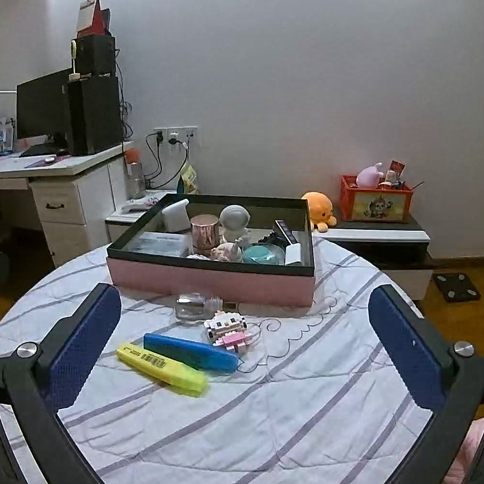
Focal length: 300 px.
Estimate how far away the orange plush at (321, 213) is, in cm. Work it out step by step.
True size ~ 17.0 cm
Endpoints: (314, 192), (327, 230)
Apparent size = sqrt((327 - 314)**2 + (230 - 192)**2) = 40 px
Depth = focal length * true size / apparent size = 300 * 17.0 / 40 = 127.5 cm
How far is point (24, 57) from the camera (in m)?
1.443
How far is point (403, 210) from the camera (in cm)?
122.0
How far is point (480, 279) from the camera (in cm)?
133.1
